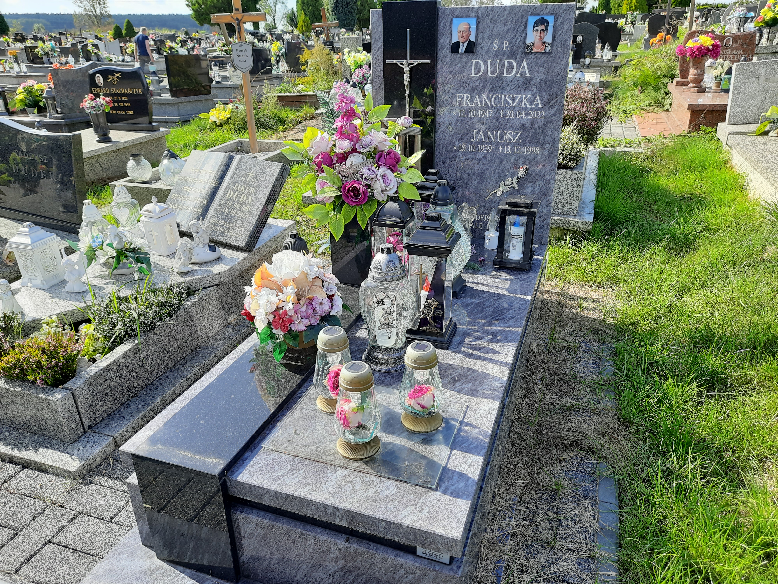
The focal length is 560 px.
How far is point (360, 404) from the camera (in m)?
1.146
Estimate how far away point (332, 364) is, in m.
1.458
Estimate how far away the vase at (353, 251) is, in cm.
205.9
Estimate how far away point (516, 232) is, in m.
2.147
